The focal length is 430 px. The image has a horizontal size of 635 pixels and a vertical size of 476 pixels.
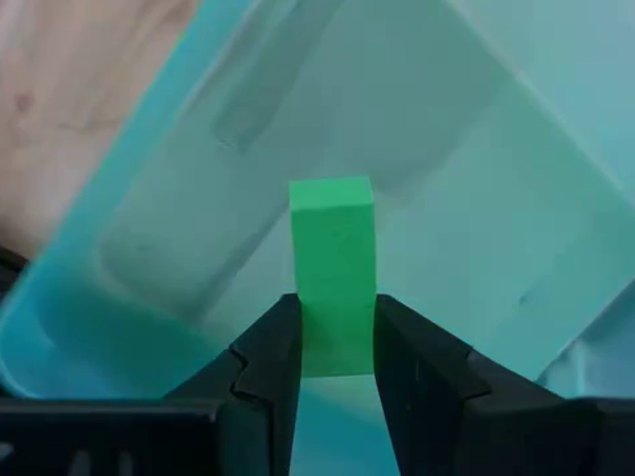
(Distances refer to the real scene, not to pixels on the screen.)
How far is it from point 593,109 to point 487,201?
0.204 feet

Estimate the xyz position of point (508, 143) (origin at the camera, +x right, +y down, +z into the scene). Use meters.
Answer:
(0.085, -0.042, 0.193)

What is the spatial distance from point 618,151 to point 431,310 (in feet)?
0.38

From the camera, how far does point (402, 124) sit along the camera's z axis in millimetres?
178

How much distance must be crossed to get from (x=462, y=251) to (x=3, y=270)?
0.20 metres

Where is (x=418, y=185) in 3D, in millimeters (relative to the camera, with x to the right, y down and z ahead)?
(44, -23, 189)

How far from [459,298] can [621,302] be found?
99mm

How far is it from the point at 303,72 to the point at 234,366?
127mm

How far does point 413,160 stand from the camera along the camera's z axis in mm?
185

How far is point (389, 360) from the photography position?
0.292ft

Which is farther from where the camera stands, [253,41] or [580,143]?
[580,143]

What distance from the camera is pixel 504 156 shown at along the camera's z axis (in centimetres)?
19.4

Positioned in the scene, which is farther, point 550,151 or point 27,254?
point 550,151

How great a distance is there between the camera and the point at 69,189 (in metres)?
0.16

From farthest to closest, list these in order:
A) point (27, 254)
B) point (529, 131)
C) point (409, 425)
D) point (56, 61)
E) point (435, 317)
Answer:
point (435, 317)
point (529, 131)
point (27, 254)
point (56, 61)
point (409, 425)

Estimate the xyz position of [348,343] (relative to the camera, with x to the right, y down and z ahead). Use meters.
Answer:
(0.007, 0.025, 0.103)

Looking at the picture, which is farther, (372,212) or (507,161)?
(507,161)

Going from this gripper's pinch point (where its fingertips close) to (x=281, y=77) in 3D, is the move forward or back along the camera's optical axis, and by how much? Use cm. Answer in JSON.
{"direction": "forward", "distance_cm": 5.2}

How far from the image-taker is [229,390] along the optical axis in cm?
5.9

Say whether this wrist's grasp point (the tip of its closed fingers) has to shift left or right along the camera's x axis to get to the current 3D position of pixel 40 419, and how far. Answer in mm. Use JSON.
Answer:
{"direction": "left", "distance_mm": 29}

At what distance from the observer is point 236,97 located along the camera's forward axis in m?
0.16

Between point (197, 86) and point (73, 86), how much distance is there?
0.04 m

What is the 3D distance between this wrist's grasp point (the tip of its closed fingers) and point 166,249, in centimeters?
9.8

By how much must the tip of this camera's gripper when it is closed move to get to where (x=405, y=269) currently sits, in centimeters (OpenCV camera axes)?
(3.5, -0.5, 9.4)

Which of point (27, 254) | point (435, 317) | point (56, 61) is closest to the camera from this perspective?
point (56, 61)

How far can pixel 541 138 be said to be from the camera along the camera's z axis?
0.20m

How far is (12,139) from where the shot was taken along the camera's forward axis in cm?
15.1
